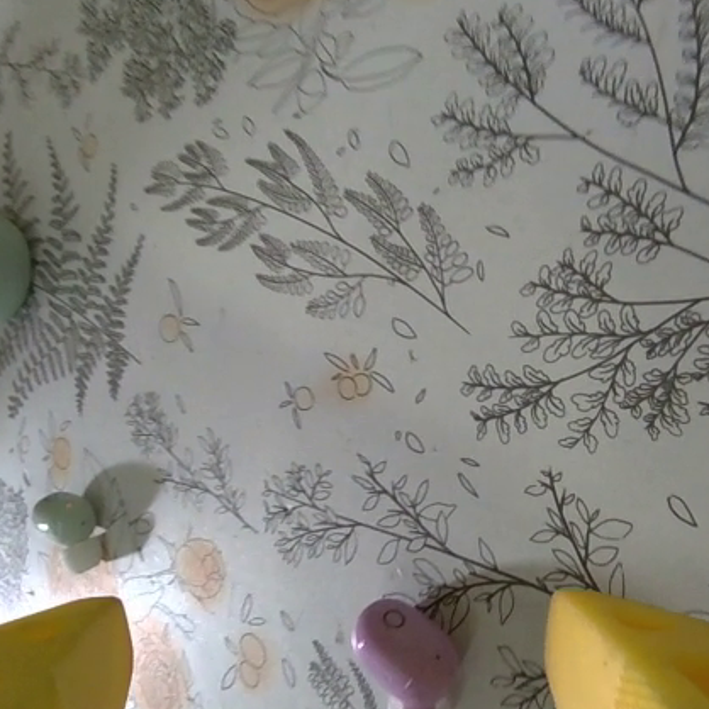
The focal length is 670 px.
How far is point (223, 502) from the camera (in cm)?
17.1
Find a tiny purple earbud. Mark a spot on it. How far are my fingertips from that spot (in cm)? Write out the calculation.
Where the fingertips would meet: pixel (339, 626), depth ~ 9.3 cm
Tiny purple earbud: pixel (399, 645), depth ~ 12.3 cm
Ahead = object depth - fingertip depth = 12.3 - 9.3 = 3.0 cm
Right of the fingertips ~ 1.2 cm
Down from the fingertips ~ 1.5 cm
Distance = sqrt(ahead**2 + right**2 + down**2) = sqrt(3.0**2 + 1.2**2 + 1.5**2) = 3.6 cm
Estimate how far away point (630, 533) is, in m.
0.110
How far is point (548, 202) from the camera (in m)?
0.120
